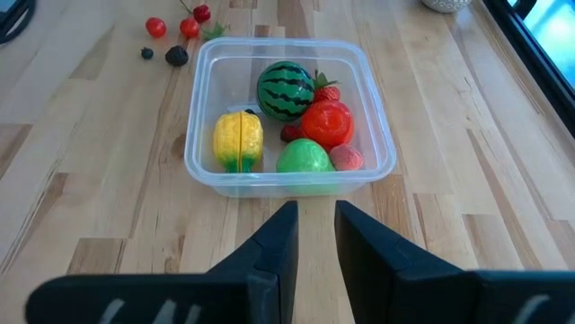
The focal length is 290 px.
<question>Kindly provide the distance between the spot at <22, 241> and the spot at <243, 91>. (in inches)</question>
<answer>The 3D distance between the spot at <22, 241> and the spot at <243, 91> comes to 9.9 inches.</answer>
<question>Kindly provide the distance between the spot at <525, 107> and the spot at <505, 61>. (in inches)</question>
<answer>The 3D distance between the spot at <525, 107> and the spot at <505, 61> comes to 3.9 inches.</answer>
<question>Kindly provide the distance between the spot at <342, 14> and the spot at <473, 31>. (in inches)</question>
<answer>The 3D distance between the spot at <342, 14> and the spot at <473, 31> comes to 8.9 inches.</answer>
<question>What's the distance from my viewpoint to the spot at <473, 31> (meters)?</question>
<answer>Along the camera's viewing axis, the spot at <473, 31> is 0.492 meters out.</answer>
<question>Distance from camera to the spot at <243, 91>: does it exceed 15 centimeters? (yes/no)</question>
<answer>Yes</answer>
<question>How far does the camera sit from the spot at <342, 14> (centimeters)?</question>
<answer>The distance from the camera to the spot at <342, 14> is 48.2 centimeters.</answer>
